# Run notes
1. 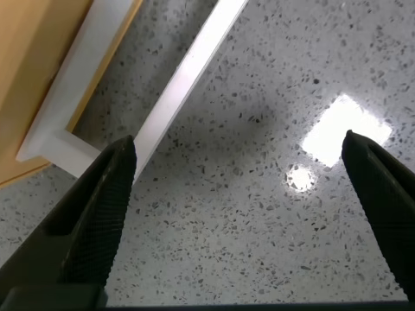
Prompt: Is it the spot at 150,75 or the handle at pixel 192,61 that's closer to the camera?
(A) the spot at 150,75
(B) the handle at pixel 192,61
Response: (B) the handle at pixel 192,61

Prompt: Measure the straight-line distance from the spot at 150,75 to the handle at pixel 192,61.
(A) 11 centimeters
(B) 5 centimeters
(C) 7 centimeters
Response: (B) 5 centimeters

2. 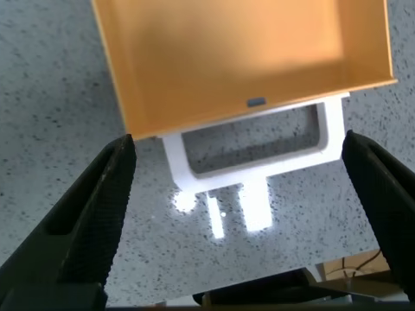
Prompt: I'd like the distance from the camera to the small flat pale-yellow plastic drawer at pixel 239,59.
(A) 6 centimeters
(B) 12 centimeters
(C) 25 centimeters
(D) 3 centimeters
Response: (C) 25 centimeters

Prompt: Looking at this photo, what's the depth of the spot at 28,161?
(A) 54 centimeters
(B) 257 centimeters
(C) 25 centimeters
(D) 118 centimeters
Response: (C) 25 centimeters

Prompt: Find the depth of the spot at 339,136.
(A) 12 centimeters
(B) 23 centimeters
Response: (B) 23 centimeters

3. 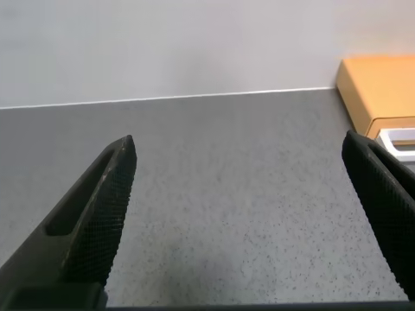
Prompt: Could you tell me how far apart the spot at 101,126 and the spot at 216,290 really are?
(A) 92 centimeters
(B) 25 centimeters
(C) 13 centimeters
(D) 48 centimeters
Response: (D) 48 centimeters

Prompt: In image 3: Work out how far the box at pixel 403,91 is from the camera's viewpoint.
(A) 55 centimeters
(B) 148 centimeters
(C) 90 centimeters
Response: (A) 55 centimeters

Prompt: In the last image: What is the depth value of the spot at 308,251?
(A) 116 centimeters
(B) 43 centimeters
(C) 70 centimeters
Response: (B) 43 centimeters

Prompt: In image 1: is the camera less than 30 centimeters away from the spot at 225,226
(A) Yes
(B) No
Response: (A) Yes

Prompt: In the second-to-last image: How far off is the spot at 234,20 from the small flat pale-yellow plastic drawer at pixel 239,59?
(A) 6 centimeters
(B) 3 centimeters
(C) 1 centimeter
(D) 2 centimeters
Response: (B) 3 centimeters

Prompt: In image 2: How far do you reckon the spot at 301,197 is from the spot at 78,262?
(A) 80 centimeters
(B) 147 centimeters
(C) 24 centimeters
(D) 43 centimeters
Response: (C) 24 centimeters

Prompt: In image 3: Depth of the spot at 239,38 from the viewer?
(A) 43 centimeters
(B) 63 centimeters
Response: (B) 63 centimeters

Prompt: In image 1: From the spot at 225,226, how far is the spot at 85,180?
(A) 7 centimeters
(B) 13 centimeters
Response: (B) 13 centimeters

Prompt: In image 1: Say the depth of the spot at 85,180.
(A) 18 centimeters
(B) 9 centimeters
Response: (B) 9 centimeters

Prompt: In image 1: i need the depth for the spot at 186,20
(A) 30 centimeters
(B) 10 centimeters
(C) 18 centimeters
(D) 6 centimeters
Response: (C) 18 centimeters

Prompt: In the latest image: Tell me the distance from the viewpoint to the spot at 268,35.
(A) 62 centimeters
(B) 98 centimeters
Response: (A) 62 centimeters

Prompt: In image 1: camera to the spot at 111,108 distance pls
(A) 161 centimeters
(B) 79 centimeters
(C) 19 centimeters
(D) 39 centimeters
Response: (C) 19 centimeters

